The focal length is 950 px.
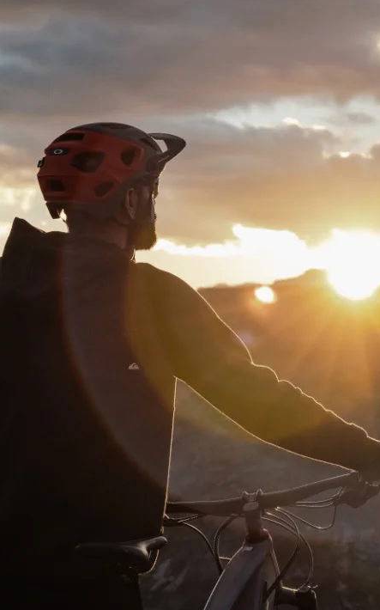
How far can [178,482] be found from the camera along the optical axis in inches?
526

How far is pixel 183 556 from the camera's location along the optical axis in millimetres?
11916

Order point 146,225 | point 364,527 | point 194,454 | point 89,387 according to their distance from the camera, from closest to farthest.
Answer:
point 89,387 < point 146,225 < point 364,527 < point 194,454

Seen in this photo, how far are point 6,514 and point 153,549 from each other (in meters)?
0.61

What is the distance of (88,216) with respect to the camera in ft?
14.4

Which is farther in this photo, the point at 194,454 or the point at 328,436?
the point at 194,454

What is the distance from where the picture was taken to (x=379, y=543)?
458 inches

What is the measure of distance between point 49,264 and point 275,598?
7.94 feet

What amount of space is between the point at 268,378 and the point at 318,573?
7646 millimetres

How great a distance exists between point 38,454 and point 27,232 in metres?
0.94

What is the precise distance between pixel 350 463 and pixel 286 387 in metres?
0.53

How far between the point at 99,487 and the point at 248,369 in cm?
85

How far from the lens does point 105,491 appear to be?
148 inches

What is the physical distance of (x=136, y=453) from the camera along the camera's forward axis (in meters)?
3.80

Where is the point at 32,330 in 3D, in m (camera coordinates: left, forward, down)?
(0.64, 3.81, 0.10)

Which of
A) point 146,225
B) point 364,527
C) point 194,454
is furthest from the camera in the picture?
point 194,454

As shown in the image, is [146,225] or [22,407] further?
[146,225]

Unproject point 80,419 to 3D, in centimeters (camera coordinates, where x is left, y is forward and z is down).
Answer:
(43, 373, 45)

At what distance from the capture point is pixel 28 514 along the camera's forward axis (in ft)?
12.2

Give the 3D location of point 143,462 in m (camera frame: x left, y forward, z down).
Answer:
(0.19, 3.83, 0.64)

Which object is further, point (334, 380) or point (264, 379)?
point (334, 380)

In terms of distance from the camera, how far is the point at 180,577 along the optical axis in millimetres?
11637

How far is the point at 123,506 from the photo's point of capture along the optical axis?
379 cm
